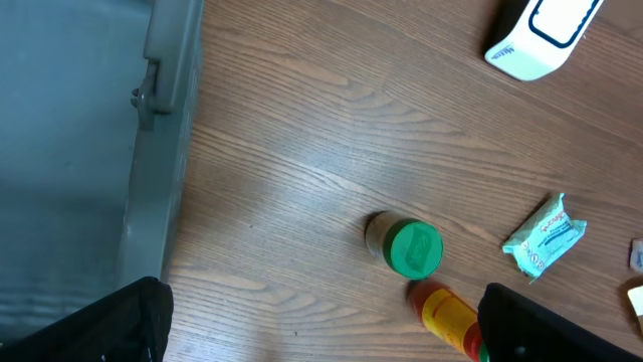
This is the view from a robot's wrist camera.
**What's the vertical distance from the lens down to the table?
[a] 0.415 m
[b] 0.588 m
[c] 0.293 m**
a

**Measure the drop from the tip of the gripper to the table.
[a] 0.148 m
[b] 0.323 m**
b

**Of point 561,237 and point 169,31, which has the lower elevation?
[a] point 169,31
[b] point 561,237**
b

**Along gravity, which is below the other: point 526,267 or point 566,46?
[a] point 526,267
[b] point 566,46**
a

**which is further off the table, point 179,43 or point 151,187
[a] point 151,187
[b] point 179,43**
b

